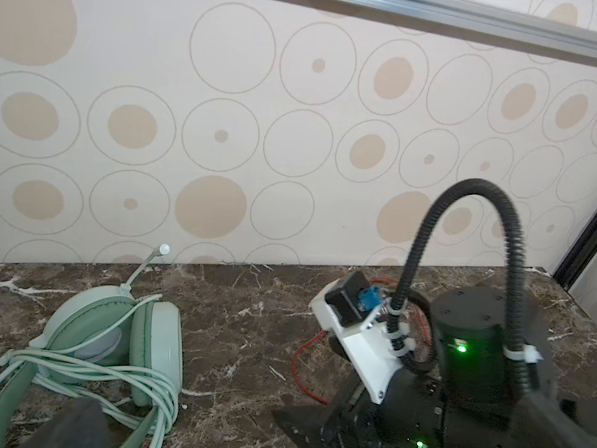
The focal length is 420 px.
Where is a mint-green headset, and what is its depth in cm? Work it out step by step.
Location: (82, 350)
Edge pixels: (16, 351), (169, 429)
Size in the image = √((169 − 16)² + (429 − 351)²) = 172 px
Actual size ≈ 16.9 cm
Depth = focal length × actual size ÷ size in the image = 420 × 16.9 ÷ 172 = 41.3 cm
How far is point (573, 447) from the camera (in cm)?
7.4
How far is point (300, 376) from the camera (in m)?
0.538
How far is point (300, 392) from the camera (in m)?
0.521
